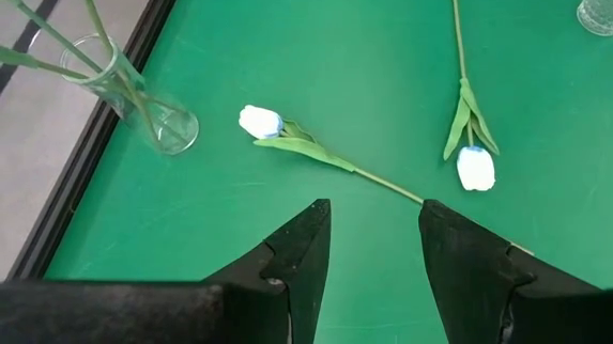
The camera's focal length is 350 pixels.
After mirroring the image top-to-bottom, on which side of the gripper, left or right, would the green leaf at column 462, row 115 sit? right
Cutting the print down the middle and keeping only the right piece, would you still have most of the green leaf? yes
